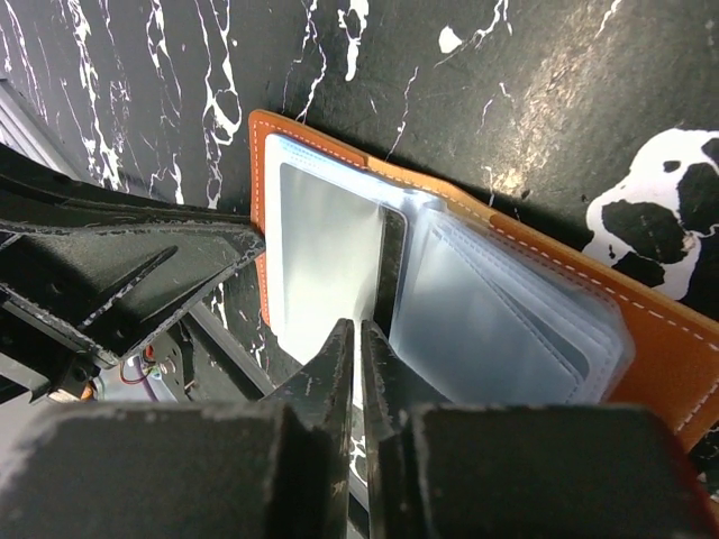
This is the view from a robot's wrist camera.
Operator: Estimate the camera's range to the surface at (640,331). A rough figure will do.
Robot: The surface at (640,331) sits 9 centimetres from the camera.
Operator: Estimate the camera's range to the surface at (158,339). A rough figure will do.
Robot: The surface at (158,339) sits 35 centimetres from the camera.
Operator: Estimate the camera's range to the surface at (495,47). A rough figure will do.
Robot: The surface at (495,47) sits 10 centimetres from the camera.
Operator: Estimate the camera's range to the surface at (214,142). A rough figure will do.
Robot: The surface at (214,142) sits 20 centimetres from the camera.
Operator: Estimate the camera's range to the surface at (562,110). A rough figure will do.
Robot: The surface at (562,110) sits 9 centimetres from the camera.
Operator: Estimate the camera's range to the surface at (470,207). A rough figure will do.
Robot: The surface at (470,207) sits 12 centimetres from the camera.
